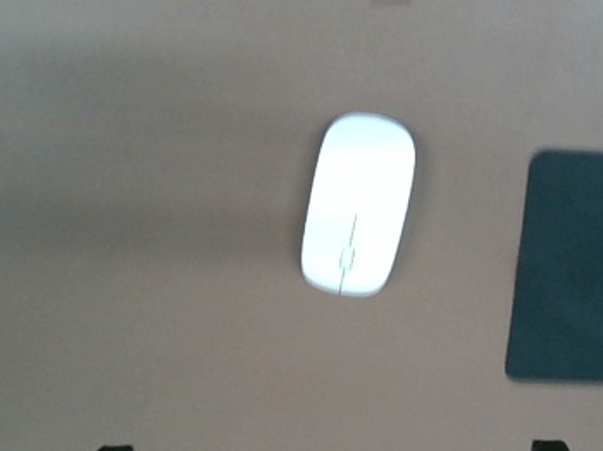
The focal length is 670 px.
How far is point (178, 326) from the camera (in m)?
0.441
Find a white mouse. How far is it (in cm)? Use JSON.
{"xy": [367, 152], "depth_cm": 40.1}
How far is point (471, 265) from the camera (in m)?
0.435
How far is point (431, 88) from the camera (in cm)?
40.4
